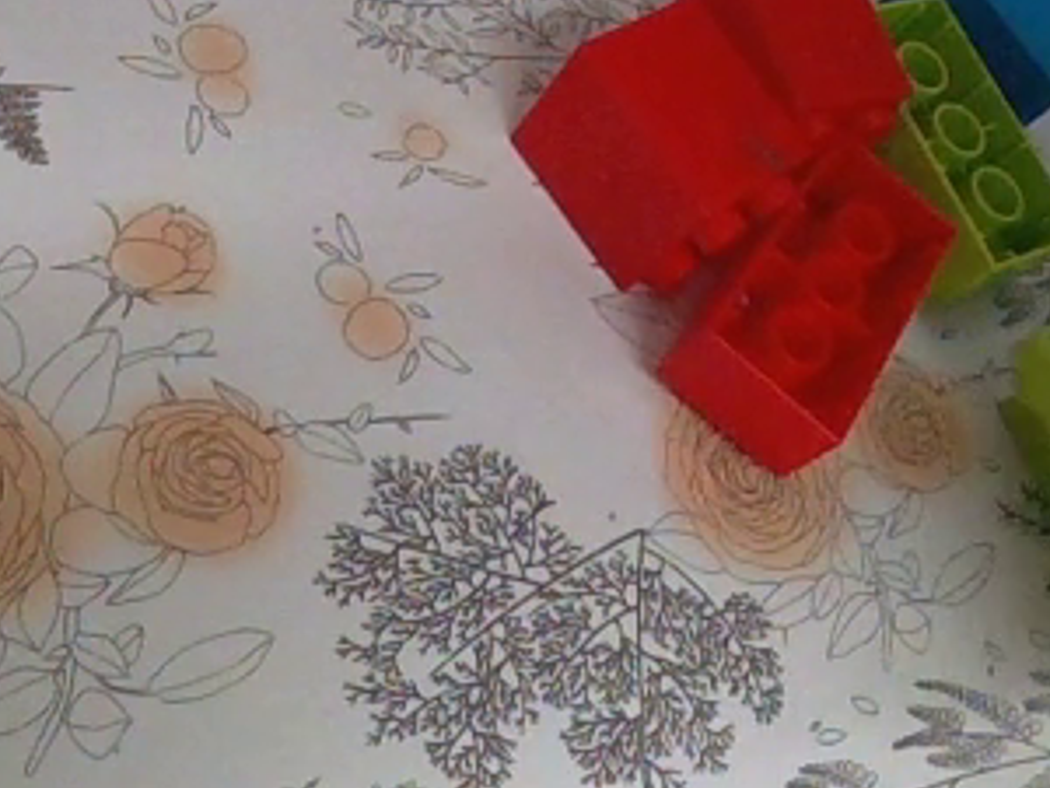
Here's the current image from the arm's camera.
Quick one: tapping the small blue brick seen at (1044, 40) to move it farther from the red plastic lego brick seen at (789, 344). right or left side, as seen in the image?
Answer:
left
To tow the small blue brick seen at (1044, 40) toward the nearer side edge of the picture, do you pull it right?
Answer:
yes
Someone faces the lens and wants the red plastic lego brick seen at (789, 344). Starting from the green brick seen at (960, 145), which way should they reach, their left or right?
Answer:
right
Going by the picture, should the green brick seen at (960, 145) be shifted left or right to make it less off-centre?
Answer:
left
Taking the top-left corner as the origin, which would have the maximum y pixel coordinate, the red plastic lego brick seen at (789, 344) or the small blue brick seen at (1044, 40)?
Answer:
the red plastic lego brick
